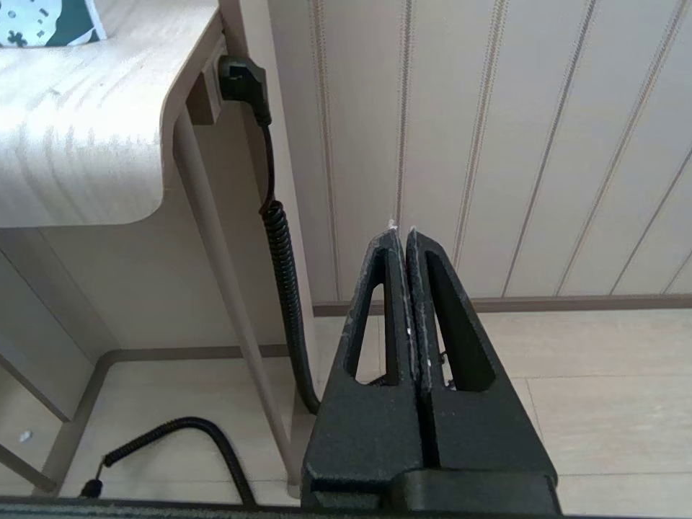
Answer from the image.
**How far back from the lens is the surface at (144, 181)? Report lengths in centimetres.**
About 23cm

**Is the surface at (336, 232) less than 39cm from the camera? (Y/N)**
N

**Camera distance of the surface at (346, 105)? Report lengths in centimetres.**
About 71cm

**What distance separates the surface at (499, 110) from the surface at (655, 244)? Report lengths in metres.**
About 0.49m

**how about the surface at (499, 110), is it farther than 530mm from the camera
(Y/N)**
Y

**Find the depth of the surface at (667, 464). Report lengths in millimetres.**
About 888mm

